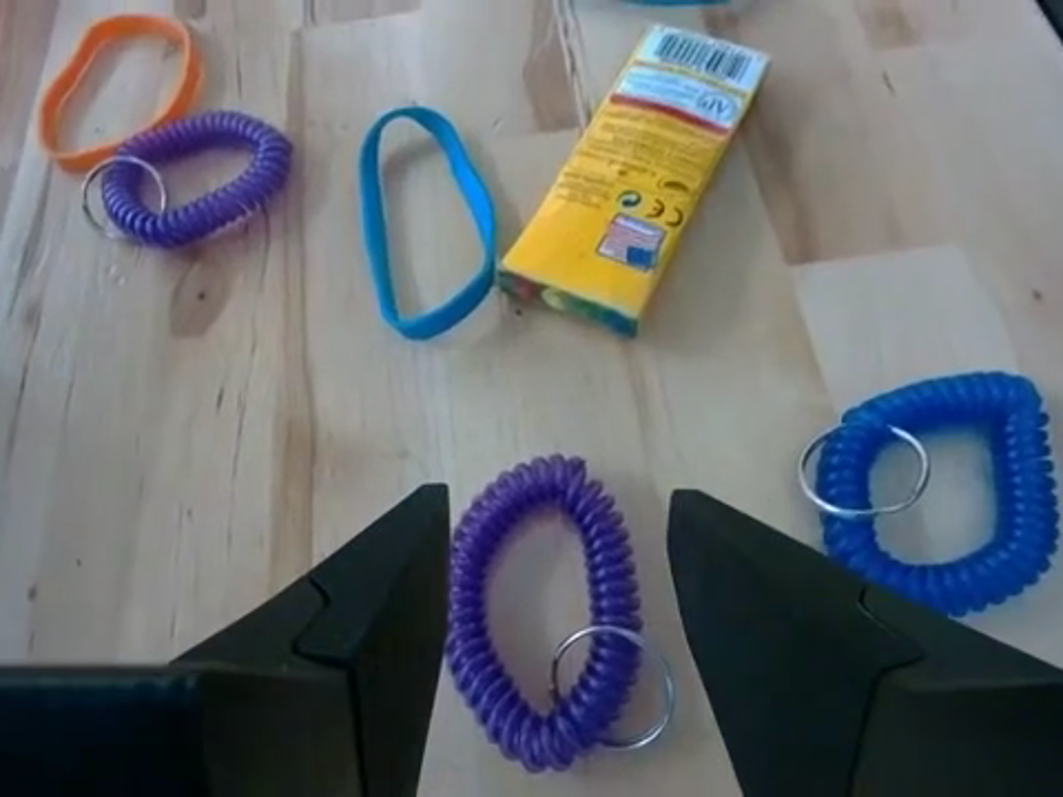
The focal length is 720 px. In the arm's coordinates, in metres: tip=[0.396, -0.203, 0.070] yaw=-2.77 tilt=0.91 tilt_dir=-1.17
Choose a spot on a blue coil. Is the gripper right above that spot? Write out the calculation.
Blue coil: at (986, 401)
Going straight down, the gripper lands at: (551, 616)
Error right in the picture ≈ 0.093 m
Error up in the picture ≈ 0.039 m
Picture right, in the arm's axes = (cos(yaw), sin(yaw)) = (cos(-2.77), sin(-2.77)) = (-0.932, -0.363)
Picture up, in the arm's axes = (-sin(yaw), cos(yaw)) = (0.363, -0.932)
Move = error right · picture right + error up · picture up = 0.093 · (-0.932, -0.363) + 0.039 · (0.363, -0.932) = (-0.073, -0.070) m
Goal = tip + move = (0.396, -0.203) + (-0.073, -0.070) = (0.323, -0.273) m
Distance to move = √((-0.073)² + (-0.070)²) = 0.101 m
Lined up (within 0.02 m)? 0.101 ≥ 0.02, so no
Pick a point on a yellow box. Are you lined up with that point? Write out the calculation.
Yellow box: at (592, 251)
Going straight down, the gripper lands at: (551, 616)
Error right in the picture ≈ 0.013 m
Error up in the picture ≈ 0.080 m
Picture right, in the arm's axes = (cos(yaw), sin(yaw)) = (cos(-2.77), sin(-2.77)) = (-0.932, -0.363)
Picture up, in the arm's axes = (-sin(yaw), cos(yaw)) = (0.363, -0.932)
Move = error right · picture right + error up · picture up = 0.013 · (-0.932, -0.363) + 0.080 · (0.363, -0.932) = (0.017, -0.079) m
Goal = tip + move = (0.396, -0.203) + (0.017, -0.079) = (0.413, -0.282) m
Distance to move = √(0.017² + (-0.079)²) = 0.081 m
Lined up (within 0.02 m)? 0.081 ≥ 0.02, so no
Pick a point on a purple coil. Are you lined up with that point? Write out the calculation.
Purple coil: at (539, 740)
Going straight down, the gripper lands at: (551, 616)
Error right in the picture ≈ -0.003 m
Error up in the picture ≈ -0.025 m
Picture right, in the arm's axes = (cos(yaw), sin(yaw)) = (cos(-2.77), sin(-2.77)) = (-0.932, -0.363)
Picture up, in the arm's axes = (-sin(yaw), cos(yaw)) = (0.363, -0.932)
Move = error right · picture right + error up · picture up = -0.003 · (-0.932, -0.363) + (-0.025) · (0.363, -0.932) = (-0.006, 0.024) m
Goal = tip + move = (0.396, -0.203) + (-0.006, 0.024) = (0.390, -0.179) m
Distance to move = √((-0.006)² + 0.024²) = 0.025 m
Lined up (within 0.02 m)? 0.025 ≥ 0.02, so no
